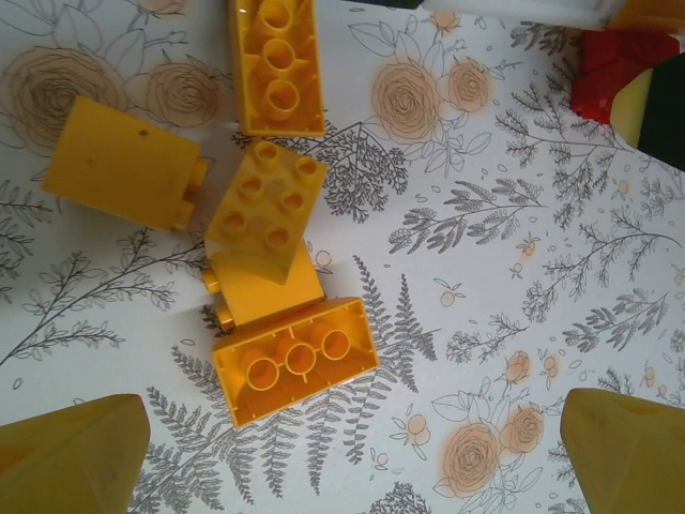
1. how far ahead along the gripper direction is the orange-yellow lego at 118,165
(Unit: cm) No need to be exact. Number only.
6
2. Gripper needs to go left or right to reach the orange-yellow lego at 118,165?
left
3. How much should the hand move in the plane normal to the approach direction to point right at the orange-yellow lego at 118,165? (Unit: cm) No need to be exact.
left: 7 / up: 4
